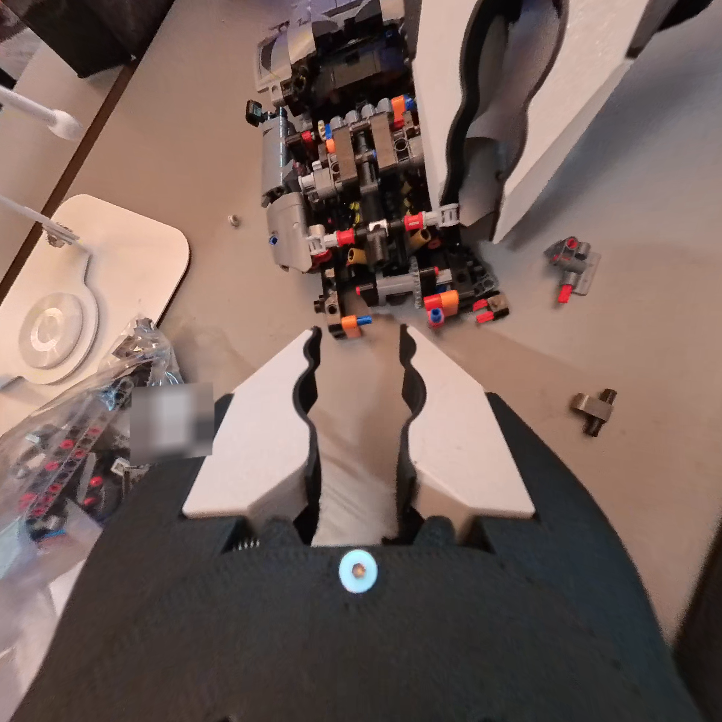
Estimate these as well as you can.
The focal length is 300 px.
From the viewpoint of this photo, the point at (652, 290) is 15.2 cm away.
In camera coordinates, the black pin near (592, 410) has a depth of 14.2 cm.
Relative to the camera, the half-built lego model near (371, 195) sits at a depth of 14.4 cm.
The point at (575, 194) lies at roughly 17.1 cm from the camera.
